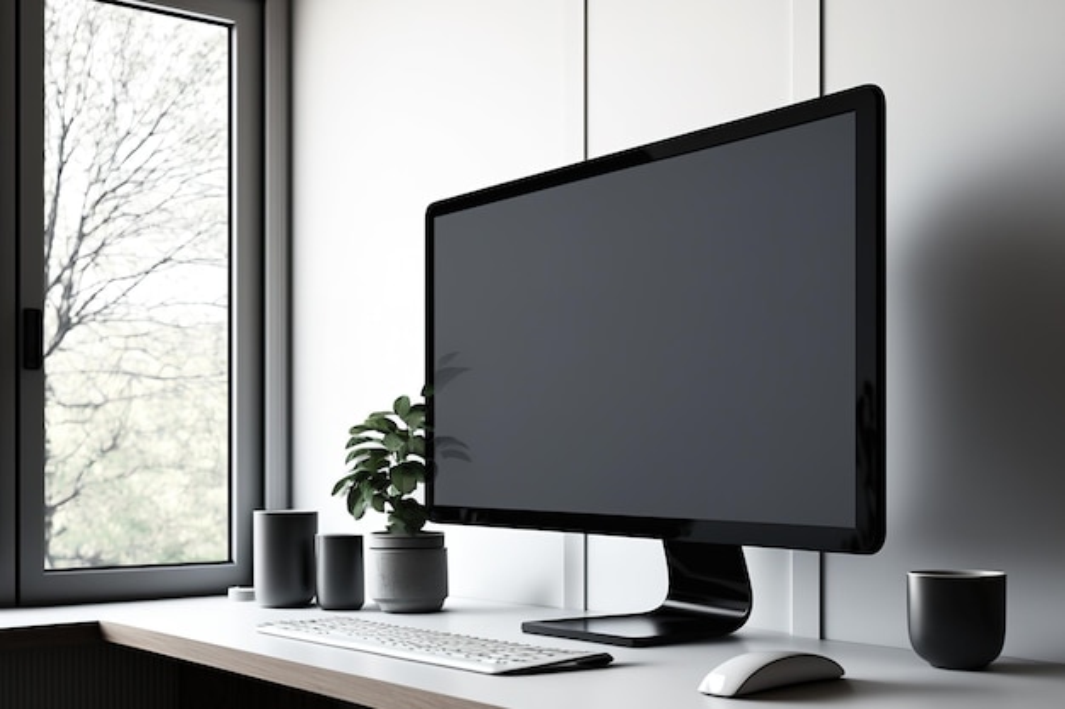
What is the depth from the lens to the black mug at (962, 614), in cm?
143.7
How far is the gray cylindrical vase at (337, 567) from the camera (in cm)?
219.9
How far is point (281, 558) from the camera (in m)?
2.291
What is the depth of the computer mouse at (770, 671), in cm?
131.9
